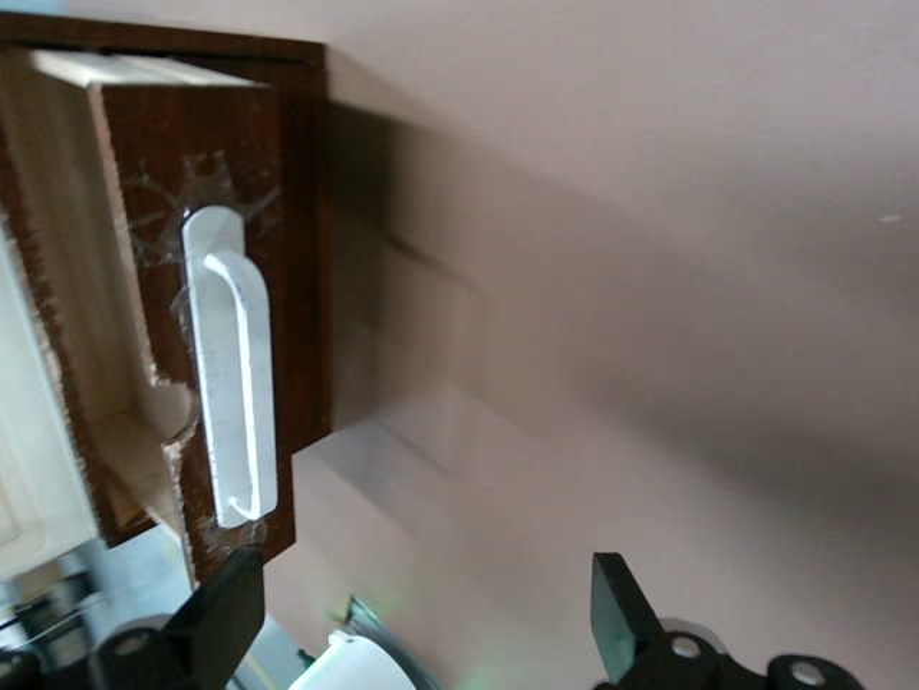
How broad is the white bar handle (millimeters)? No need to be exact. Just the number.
37
